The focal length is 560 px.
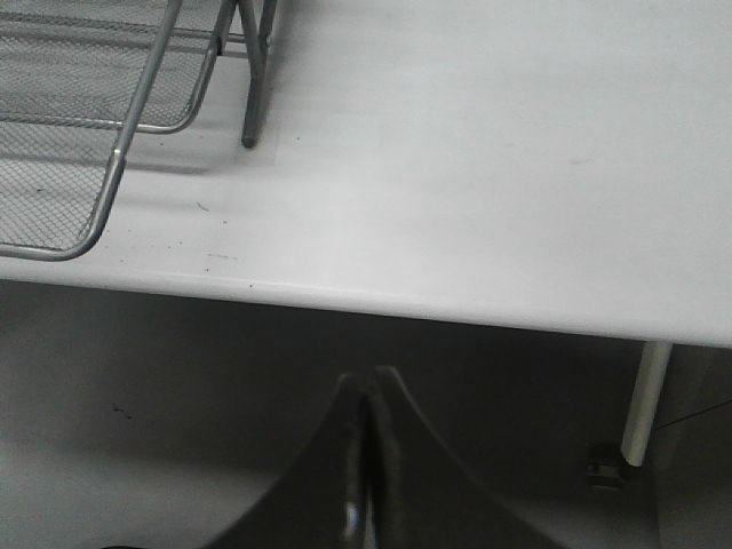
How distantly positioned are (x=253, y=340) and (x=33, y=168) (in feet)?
2.350

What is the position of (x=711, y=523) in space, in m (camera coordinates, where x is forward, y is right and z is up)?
(0.734, 0.454, -0.340)

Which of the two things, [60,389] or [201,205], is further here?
[60,389]

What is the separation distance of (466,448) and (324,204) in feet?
2.409

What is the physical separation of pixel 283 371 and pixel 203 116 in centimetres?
71.7

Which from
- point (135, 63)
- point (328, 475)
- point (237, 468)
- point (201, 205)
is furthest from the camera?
point (237, 468)

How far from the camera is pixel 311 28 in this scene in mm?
471

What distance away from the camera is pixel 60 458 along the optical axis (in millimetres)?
1036

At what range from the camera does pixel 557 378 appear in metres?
1.023

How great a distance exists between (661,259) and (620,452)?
0.725 metres

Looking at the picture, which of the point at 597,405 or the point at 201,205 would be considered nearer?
the point at 201,205

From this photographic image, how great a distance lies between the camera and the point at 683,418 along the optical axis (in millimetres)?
797

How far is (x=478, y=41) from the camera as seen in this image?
464 millimetres

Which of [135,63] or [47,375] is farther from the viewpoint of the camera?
[47,375]

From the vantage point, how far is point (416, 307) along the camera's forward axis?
366 millimetres

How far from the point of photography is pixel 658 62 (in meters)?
0.452

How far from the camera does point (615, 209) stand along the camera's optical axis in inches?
15.50

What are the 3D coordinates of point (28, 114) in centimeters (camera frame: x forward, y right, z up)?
(38.6, -22.7, 9.9)

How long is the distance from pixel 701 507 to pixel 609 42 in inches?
25.28

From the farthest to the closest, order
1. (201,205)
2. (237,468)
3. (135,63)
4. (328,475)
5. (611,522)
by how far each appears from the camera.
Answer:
(237,468), (611,522), (135,63), (201,205), (328,475)

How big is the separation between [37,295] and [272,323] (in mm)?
474

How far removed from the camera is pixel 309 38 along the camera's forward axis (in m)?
0.466

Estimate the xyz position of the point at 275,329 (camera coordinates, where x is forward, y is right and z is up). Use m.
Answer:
(1.105, -0.172, -0.135)
